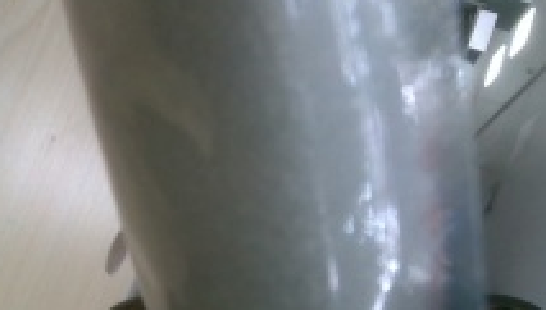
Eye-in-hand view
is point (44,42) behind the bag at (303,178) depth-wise yes
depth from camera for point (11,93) 27.2 centimetres
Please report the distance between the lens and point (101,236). 44.8 centimetres
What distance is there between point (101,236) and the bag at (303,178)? 42.2 centimetres
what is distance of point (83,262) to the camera 43.0 centimetres
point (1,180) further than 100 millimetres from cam yes
